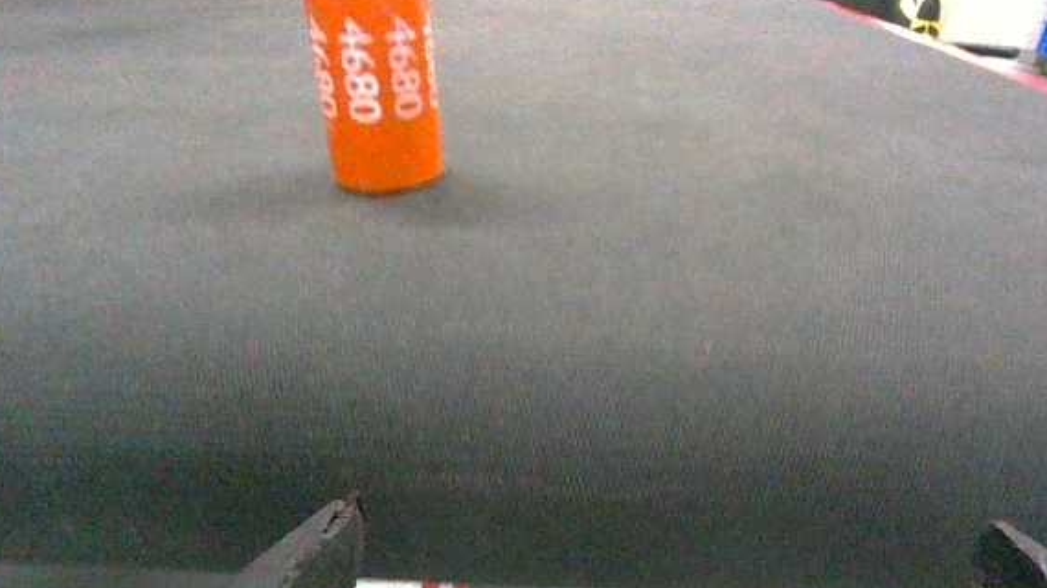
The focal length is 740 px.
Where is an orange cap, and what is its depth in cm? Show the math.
Pixel: (373, 74)
Endpoints: (317, 79), (434, 68)
Apparent size = sqrt((434 - 317)^2 + (79 - 68)^2) = 118 px
Physical size: about 4.5 cm
Distance from the camera = focal length * physical size / apparent size = 740 * 4.5 / 118 = 28.2 cm
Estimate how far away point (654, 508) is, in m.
0.207
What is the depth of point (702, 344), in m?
0.216
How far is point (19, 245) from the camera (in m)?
0.254
